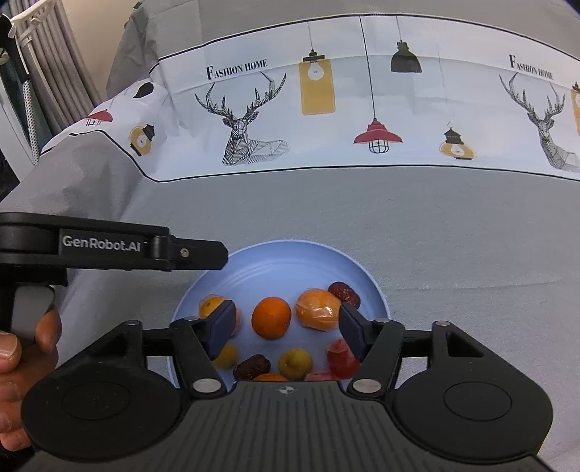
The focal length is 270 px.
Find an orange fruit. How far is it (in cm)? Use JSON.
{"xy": [272, 313], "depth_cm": 21.6}
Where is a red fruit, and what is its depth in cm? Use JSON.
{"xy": [323, 374], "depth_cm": 18.0}
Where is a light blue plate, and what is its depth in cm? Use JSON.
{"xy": [285, 268], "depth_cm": 27.6}
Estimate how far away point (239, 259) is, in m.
0.280
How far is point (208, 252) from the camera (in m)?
0.142
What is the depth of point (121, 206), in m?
0.412
